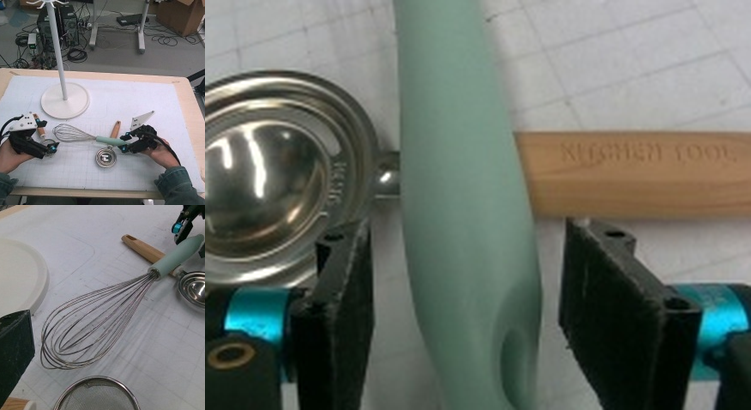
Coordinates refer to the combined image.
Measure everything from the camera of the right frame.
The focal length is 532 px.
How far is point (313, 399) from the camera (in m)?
0.070
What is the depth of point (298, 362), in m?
0.070
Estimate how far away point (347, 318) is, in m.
0.077
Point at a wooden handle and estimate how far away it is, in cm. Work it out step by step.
Location: (691, 174)
Opposite edges: (724, 132), (724, 215)
Span in the image = 215 - 132 = 83 px
True span: about 1.9 cm
Distance = focal length * true span / span in the image = 532 * 1.9 / 83 = 12.2 cm
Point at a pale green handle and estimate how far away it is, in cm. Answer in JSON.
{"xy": [464, 196], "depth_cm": 8.2}
